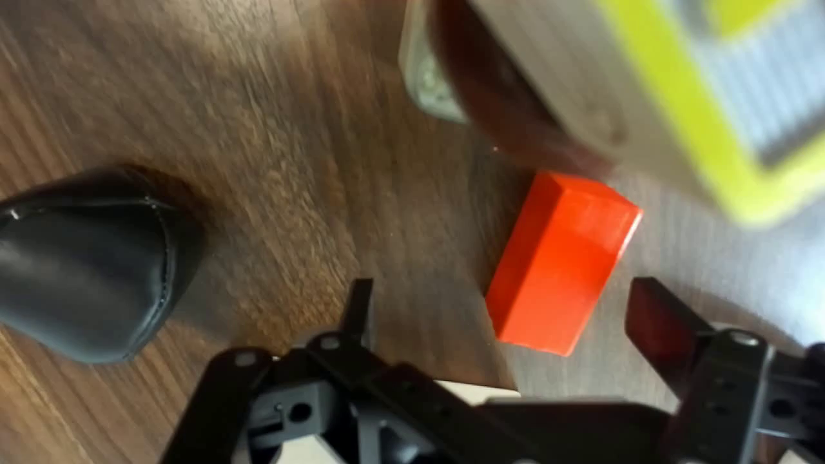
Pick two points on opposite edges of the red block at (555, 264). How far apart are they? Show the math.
Actual size ≈ 3.9 cm
Edges: (506, 243), (605, 285)
Size in the image = √((605 − 506)² + (285 − 243)²) = 108 px
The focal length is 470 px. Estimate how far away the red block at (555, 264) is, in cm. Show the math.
Distance from the camera = focal length × actual size ÷ size in the image = 470 × 3.9 ÷ 108 = 17.0 cm
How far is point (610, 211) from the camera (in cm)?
15.2
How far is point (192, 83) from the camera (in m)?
0.157
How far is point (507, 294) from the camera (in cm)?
17.5
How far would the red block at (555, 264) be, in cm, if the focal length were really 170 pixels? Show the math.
Distance from the camera = focal length × actual size ÷ size in the image = 170 × 3.9 ÷ 108 = 6.1 cm
